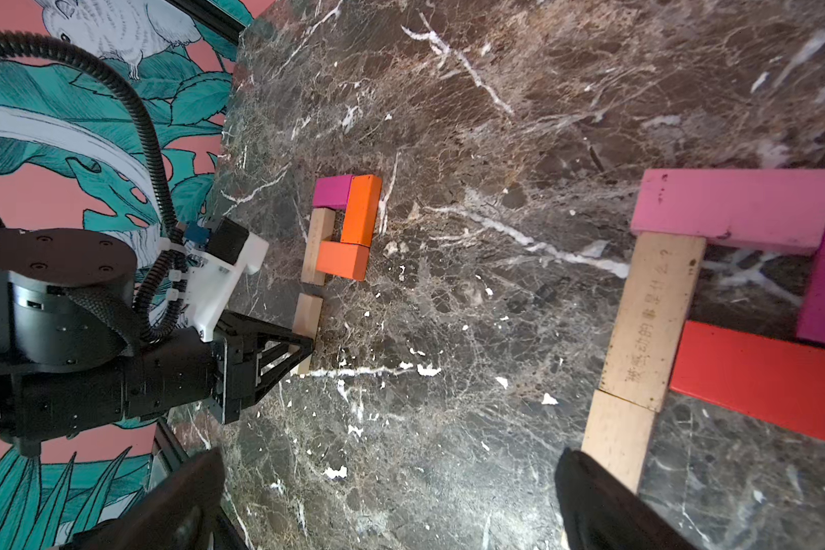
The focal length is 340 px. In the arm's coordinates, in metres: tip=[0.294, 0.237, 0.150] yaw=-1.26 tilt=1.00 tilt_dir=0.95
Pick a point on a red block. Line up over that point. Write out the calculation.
Red block: pixel (771, 391)
Where the gripper would land: (556, 422)
Offset right in the image ~ 0.085 m
Offset up in the image ~ 0.018 m
Image right, in the arm's axes = (cos(yaw), sin(yaw)) = (cos(-1.26), sin(-1.26)) = (0.306, -0.952)
Image up, in the arm's axes = (-sin(yaw), cos(yaw)) = (0.952, 0.306)
Move = offset right * image right + offset up * image up = 0.085 * (0.306, -0.952) + 0.018 * (0.952, 0.306) = (0.043, -0.075) m
Target = tip + move = (0.294, 0.237) + (0.043, -0.075) = (0.337, 0.162) m
Distance to move = sqrt(0.043**2 + (-0.075)**2) = 0.086 m
Lined up before the move (within 0.02 m)? 0.086 >= 0.02, so no
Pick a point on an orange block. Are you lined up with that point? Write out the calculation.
Orange block: pixel (365, 188)
Where the gripper would land: (556, 422)
Offset right in the image ~ -0.137 m
Offset up in the image ~ 0.176 m
Image right, in the arm's axes = (cos(yaw), sin(yaw)) = (cos(-1.26), sin(-1.26)) = (0.306, -0.952)
Image up, in the arm's axes = (-sin(yaw), cos(yaw)) = (0.952, 0.306)
Move = offset right * image right + offset up * image up = -0.137 * (0.306, -0.952) + 0.176 * (0.952, 0.306) = (0.126, 0.184) m
Target = tip + move = (0.294, 0.237) + (0.126, 0.184) = (0.420, 0.421) m
Distance to move = sqrt(0.126**2 + 0.184**2) = 0.223 m
Lined up (within 0.02 m)? 0.223 >= 0.02, so no
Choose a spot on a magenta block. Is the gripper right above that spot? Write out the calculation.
Magenta block: pixel (331, 194)
Where the gripper would land: (556, 422)
Offset right in the image ~ -0.187 m
Offset up in the image ~ 0.188 m
Image right, in the arm's axes = (cos(yaw), sin(yaw)) = (cos(-1.26), sin(-1.26)) = (0.306, -0.952)
Image up, in the arm's axes = (-sin(yaw), cos(yaw)) = (0.952, 0.306)
Move = offset right * image right + offset up * image up = -0.187 * (0.306, -0.952) + 0.188 * (0.952, 0.306) = (0.122, 0.236) m
Target = tip + move = (0.294, 0.237) + (0.122, 0.236) = (0.416, 0.473) m
Distance to move = sqrt(0.122**2 + 0.236**2) = 0.266 m
Lined up (within 0.02 m)? 0.266 >= 0.02, so no
